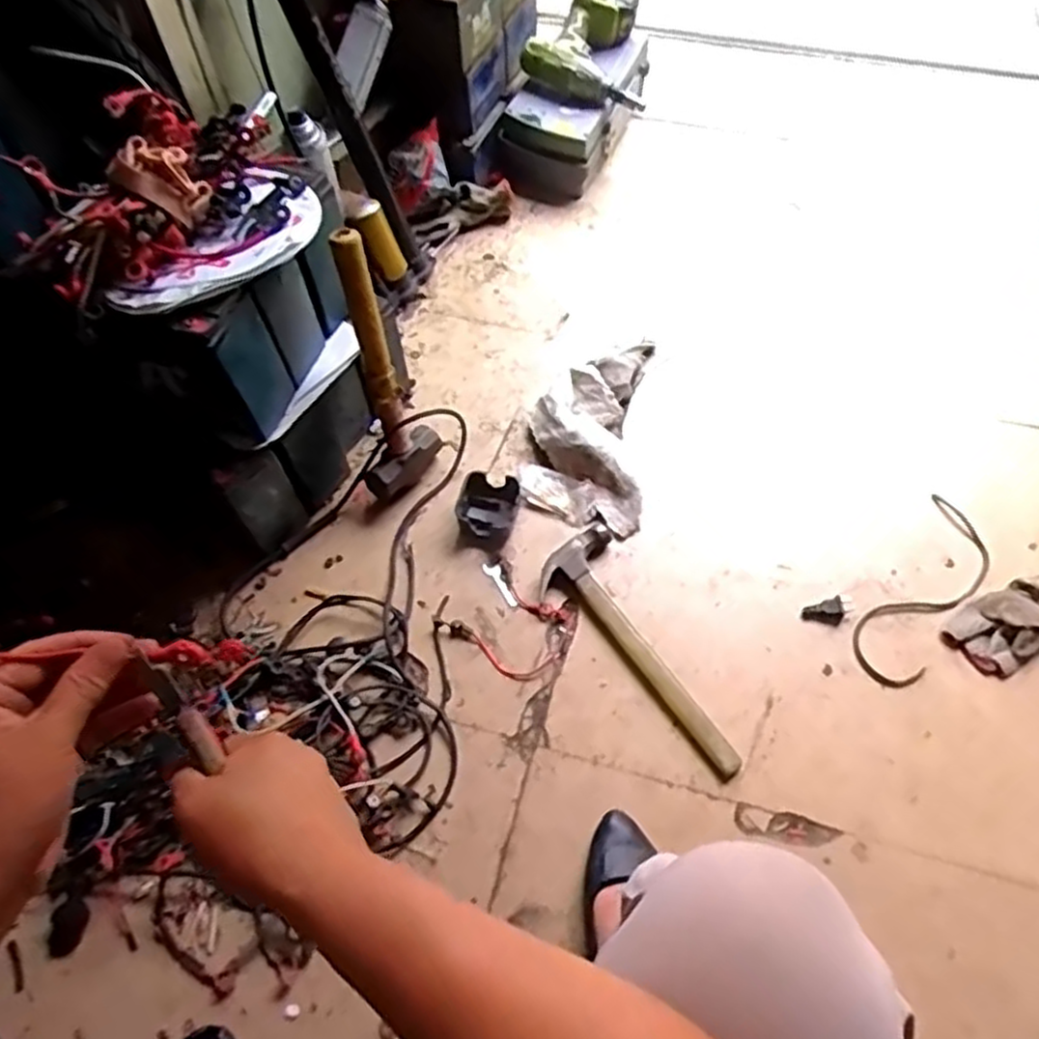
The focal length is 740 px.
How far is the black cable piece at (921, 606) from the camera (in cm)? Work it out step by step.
Edges: (969, 519), (873, 680)
Physical size across the view ≈ 22.8 cm
Size in pixels = sqrt((969 - 873)^2 + (680 - 519)^2) = 187 px
Distance from the camera = focal length * physical size / size in pixels = 740 * 22.8 / 187 = 90.2 cm
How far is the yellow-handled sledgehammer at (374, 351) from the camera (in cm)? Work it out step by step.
Edges: (346, 226), (389, 505)
Physical size across the view ≈ 33.7 cm
Size in pixels = sqrt((389 - 346)^2 + (505 - 226)^2) = 282 px
Distance from the camera = focal length * physical size / size in pixels = 740 * 33.7 / 282 = 88.4 cm
